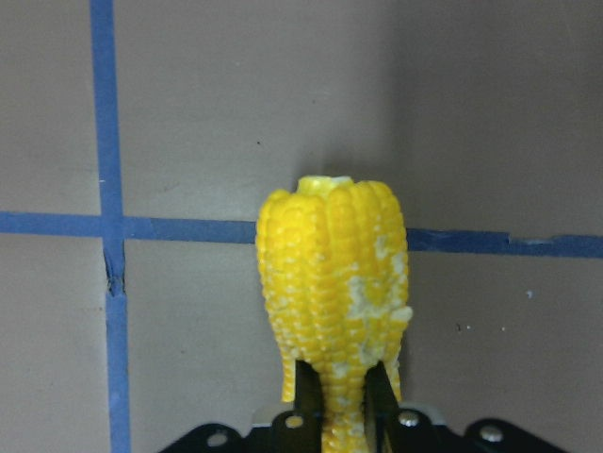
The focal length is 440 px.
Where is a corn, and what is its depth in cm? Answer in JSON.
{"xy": [332, 238], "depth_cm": 13.6}
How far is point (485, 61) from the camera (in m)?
0.179
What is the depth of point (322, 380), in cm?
14.1
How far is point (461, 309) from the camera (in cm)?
19.6
